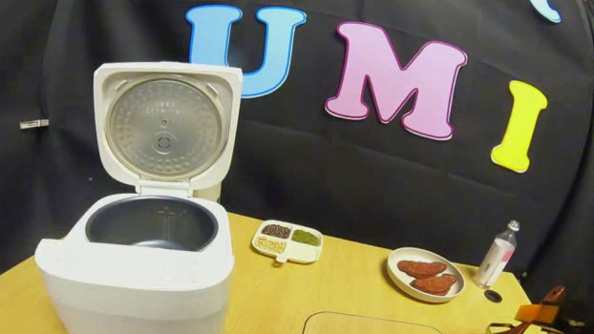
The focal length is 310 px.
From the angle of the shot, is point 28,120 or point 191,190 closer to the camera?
point 191,190

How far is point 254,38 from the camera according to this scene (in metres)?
0.730

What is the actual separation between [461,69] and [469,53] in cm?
6.8

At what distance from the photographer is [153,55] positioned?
744 millimetres

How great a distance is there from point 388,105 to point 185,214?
0.576 metres

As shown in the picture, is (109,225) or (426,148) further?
(426,148)

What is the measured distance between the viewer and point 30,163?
0.701 m

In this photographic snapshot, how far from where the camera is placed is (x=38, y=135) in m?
0.724

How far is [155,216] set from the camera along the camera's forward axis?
479mm

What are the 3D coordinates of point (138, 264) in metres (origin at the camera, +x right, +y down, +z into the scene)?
(-0.149, 0.105, 0.248)

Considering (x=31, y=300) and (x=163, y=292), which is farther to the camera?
(x=31, y=300)

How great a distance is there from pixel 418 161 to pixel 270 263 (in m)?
0.490

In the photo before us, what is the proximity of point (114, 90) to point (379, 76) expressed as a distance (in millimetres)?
611

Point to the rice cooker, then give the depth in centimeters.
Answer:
[140,281], 23.3 centimeters

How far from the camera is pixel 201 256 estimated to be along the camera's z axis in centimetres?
28.6

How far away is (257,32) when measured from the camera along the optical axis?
726 millimetres

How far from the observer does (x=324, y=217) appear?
827 mm

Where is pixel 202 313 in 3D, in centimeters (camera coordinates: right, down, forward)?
(-9.3, 17.1, 26.9)
